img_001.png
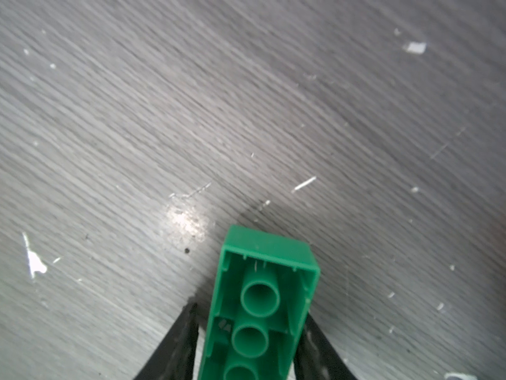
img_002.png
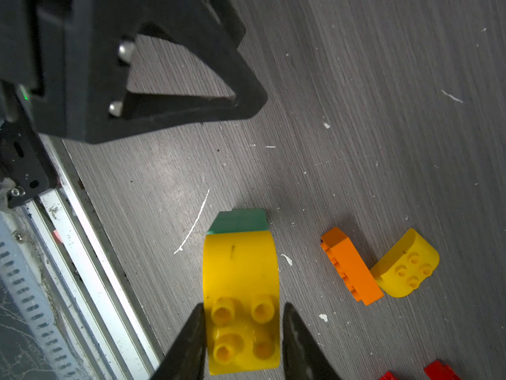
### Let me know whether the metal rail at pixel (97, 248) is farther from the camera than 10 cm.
yes

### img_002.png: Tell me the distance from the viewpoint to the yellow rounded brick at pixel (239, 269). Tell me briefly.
Depth: 8.9 cm.

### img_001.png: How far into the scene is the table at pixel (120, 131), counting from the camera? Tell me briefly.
Somewhere near 8.4 cm.

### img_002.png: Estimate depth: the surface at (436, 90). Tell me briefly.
20.3 cm.

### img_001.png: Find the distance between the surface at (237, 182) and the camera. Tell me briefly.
Roughly 8.5 cm.

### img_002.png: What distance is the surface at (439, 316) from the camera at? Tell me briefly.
23.0 cm.

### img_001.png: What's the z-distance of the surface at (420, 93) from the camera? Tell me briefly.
Roughly 7.7 cm.

